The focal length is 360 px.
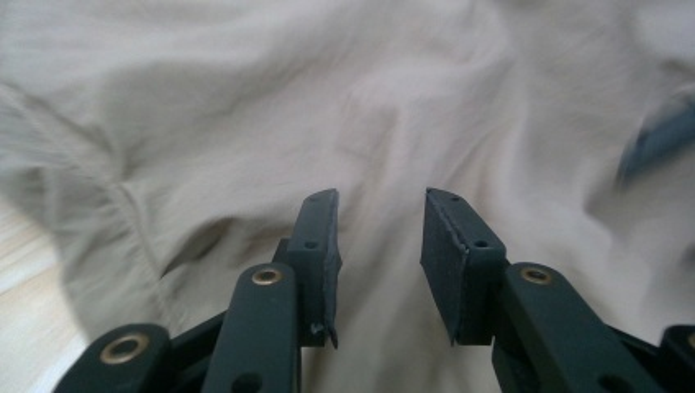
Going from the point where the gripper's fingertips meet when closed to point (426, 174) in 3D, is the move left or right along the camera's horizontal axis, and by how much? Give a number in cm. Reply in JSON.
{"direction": "right", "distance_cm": 2.6}

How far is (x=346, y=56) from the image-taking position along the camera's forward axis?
7.06 inches

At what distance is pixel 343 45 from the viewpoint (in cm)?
17.8

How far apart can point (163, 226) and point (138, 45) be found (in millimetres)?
98

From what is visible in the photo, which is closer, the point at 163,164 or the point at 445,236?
the point at 445,236

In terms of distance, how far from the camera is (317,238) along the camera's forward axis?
7.9cm

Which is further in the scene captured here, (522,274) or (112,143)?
(112,143)

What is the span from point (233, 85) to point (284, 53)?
0.03 meters

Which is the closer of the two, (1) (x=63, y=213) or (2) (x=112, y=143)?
(1) (x=63, y=213)

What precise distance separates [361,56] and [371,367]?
0.14m

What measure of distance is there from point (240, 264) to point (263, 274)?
0.155 feet

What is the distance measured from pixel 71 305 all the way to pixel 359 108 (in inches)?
5.22

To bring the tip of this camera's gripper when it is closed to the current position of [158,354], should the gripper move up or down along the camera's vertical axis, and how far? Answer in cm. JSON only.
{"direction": "down", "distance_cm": 1.7}

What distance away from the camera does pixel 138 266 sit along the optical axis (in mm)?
104

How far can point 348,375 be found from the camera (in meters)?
0.10

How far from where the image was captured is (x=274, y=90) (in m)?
0.17

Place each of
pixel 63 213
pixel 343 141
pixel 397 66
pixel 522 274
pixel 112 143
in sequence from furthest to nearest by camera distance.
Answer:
pixel 397 66
pixel 343 141
pixel 112 143
pixel 63 213
pixel 522 274

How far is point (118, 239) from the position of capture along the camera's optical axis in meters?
0.11

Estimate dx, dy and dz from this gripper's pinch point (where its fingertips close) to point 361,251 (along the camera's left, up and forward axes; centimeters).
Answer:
(0.5, -1.2, 1.4)

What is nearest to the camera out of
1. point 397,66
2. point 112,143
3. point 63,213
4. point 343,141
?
point 63,213

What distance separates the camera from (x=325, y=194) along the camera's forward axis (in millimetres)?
106

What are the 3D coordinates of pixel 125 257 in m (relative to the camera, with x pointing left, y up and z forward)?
(0.066, -0.018, 0.105)

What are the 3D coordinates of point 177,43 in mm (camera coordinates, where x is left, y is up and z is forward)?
(78, 71, 163)

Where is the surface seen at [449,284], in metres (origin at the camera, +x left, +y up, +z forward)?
(-0.024, -0.020, 0.082)

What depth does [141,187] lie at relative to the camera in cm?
12.7

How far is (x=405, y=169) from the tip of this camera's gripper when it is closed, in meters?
0.05

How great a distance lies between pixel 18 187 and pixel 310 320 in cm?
10.3
